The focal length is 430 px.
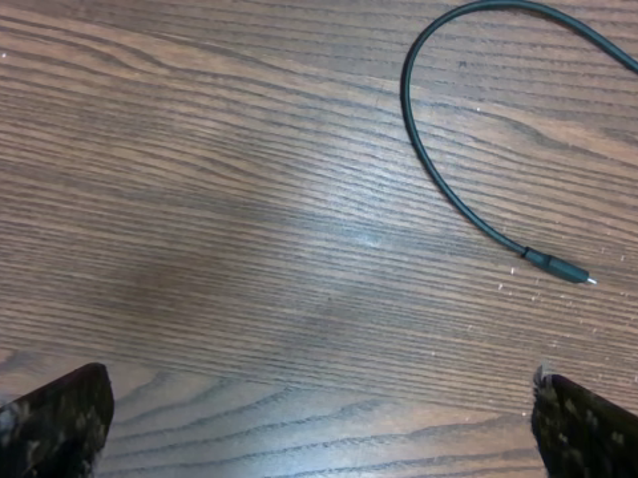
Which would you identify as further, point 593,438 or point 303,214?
point 303,214

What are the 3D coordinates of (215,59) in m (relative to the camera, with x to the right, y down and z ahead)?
(-0.051, -0.088, 0.213)

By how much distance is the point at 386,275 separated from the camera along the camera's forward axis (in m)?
0.22

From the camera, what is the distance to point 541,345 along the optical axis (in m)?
0.23

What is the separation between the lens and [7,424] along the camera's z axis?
2.63 inches

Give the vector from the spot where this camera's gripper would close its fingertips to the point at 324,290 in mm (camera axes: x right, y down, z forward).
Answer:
(2, -8, 127)

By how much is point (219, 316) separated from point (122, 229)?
6.4 cm

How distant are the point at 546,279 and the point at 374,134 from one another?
122 mm

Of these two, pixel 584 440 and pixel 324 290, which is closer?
pixel 584 440

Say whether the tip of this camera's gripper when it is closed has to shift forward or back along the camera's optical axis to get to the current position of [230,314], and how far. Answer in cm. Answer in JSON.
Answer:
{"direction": "forward", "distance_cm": 12.4}

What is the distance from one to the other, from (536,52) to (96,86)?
224mm

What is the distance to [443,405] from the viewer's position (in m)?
0.23

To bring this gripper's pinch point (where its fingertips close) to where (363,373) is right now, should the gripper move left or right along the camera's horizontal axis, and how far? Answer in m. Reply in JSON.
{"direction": "right", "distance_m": 0.022}

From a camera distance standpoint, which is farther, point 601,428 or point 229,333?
point 229,333

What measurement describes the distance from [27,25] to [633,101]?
312 millimetres

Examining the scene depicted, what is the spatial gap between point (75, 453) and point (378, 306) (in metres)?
0.16

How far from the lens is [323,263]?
221mm

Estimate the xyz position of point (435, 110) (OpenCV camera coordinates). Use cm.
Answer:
(6.0, -6.6, 22.2)

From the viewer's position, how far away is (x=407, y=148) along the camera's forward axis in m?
0.22

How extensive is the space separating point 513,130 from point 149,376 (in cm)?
22.7

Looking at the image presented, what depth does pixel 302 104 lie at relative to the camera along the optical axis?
8.54 inches

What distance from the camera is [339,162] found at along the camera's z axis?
8.65 inches

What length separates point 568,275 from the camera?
8.89 inches

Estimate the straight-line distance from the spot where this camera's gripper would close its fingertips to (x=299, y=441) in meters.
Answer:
0.15

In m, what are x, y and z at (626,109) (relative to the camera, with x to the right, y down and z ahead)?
(0.168, -0.071, 0.230)
